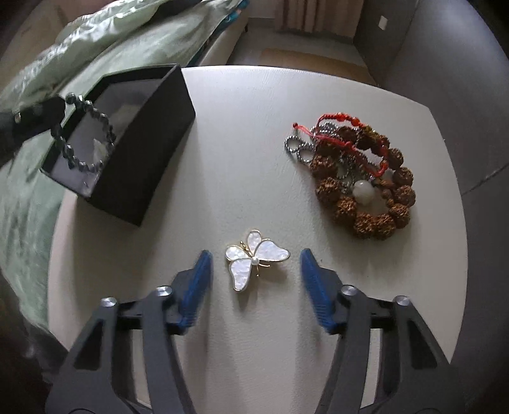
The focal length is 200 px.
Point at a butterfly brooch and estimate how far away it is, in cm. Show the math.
Position in the image: (244, 258)
Edge pixels: (229, 272), (273, 241)
Span in the image = sqrt((273 - 229)^2 + (272 - 241)^2) = 54 px
True span ≈ 3.3 cm
Distance from the camera = focal length * true span / span in the image = 200 * 3.3 / 54 = 12.2 cm
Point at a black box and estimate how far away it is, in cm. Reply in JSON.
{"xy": [147, 104], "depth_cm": 9.5}
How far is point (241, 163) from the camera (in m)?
0.145
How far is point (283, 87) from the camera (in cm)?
17.5
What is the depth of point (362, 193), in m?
0.117
